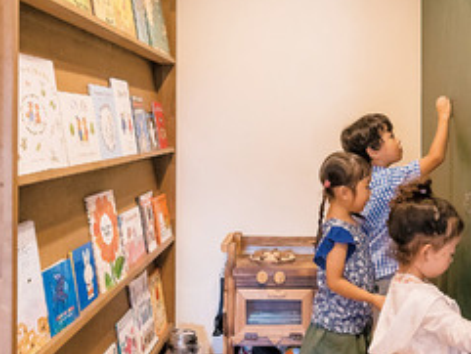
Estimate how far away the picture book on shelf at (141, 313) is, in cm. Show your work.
Endpoints: (137, 276), (148, 353)
Physical size ≈ 34.8 cm
Apparent size = √((148 - 137)² + (353 - 276)²) = 78 px
Focal length ≈ 610 px
Depth = focal length × physical size / apparent size = 610 × 34.8 / 78 = 272.2 cm
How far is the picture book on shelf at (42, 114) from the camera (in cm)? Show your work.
Endpoints: (43, 58), (42, 171)
Physical size ≈ 31.0 cm
Apparent size = √((43 - 42)² + (171 - 58)²) = 113 px
Depth = focal length × physical size / apparent size = 610 × 31.0 / 113 = 167.3 cm
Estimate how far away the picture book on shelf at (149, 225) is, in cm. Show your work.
Endpoints: (145, 193), (151, 251)
Physical size ≈ 27.0 cm
Apparent size = √((151 - 145)² + (251 - 193)²) = 58 px
Depth = focal length × physical size / apparent size = 610 × 27.0 / 58 = 284.0 cm
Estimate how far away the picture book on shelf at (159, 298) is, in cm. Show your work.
Endpoints: (154, 269), (162, 336)
Physical size ≈ 33.3 cm
Apparent size = √((162 - 154)² + (336 - 269)²) = 67 px
Depth = focal length × physical size / apparent size = 610 × 33.3 / 67 = 303.2 cm
